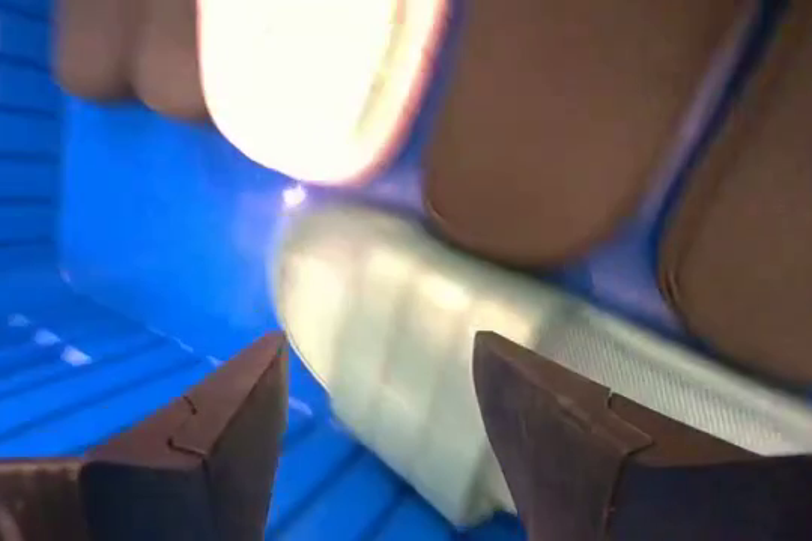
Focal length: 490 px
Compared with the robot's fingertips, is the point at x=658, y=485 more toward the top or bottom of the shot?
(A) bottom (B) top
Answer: A
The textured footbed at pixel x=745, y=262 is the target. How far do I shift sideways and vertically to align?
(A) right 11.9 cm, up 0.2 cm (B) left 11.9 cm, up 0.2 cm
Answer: A
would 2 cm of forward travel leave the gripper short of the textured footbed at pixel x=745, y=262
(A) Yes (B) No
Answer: A
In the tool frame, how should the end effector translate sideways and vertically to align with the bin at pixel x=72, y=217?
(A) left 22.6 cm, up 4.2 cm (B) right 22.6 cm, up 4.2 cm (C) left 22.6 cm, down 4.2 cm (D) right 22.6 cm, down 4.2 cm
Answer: C
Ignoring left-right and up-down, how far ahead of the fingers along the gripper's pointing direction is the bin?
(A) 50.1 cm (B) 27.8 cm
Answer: B
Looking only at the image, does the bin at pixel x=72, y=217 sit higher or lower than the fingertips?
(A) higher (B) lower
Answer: A
